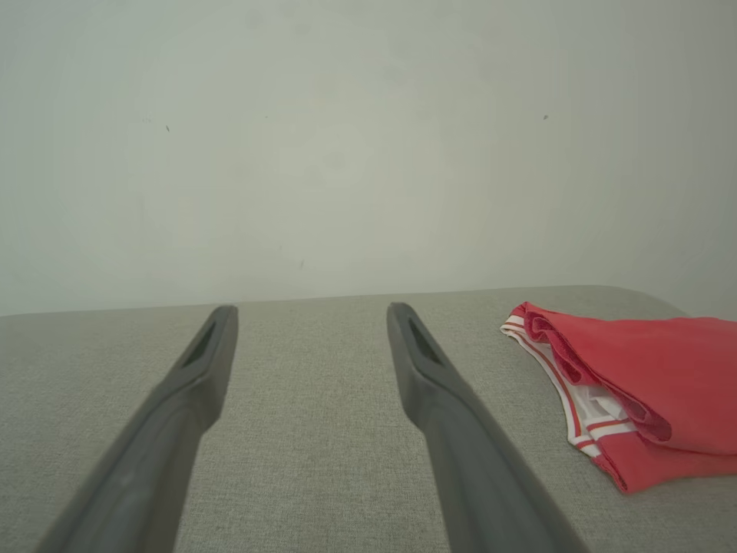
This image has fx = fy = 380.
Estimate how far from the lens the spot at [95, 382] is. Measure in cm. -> About 32.9cm from the camera.
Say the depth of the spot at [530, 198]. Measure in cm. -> About 60.6cm from the camera.
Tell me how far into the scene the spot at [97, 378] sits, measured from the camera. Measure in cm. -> Roughly 33.4cm.
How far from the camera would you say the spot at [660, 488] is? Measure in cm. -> Somewhere near 22.4cm.
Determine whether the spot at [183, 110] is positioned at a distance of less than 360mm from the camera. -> no
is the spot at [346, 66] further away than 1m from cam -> no
